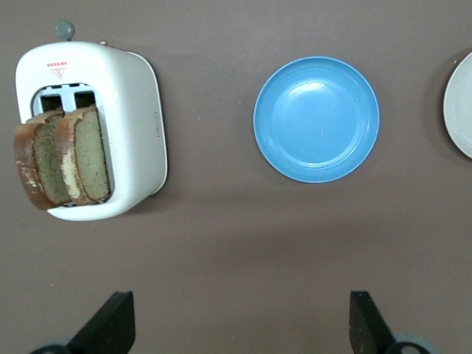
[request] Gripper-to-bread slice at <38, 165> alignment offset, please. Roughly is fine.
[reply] left: 9 inches and up: 1 inch
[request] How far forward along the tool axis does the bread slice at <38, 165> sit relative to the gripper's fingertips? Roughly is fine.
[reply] 9 inches
